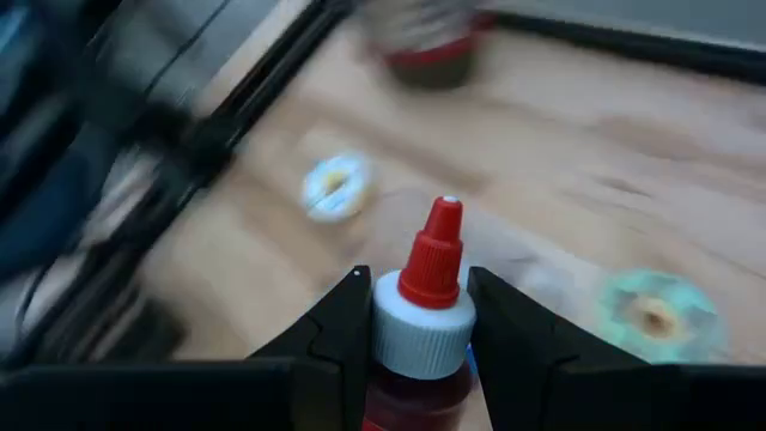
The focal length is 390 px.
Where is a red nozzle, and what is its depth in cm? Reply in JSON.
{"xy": [429, 287], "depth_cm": 8.9}
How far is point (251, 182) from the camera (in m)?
0.554
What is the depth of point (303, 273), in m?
0.456
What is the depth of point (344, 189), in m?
0.451
